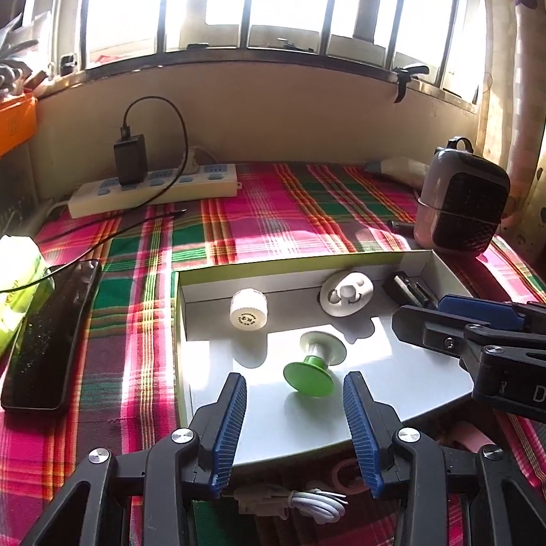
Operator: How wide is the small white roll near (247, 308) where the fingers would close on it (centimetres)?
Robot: 2.7cm.
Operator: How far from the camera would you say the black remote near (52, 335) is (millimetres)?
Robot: 176mm.
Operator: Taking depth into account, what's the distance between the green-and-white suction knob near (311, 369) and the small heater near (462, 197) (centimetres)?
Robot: 26.2cm.
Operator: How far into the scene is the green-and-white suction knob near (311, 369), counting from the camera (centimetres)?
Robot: 16.5cm.
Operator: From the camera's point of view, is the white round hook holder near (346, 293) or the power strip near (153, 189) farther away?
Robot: The power strip.
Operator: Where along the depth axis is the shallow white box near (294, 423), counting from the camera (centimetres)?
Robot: 17.2cm.
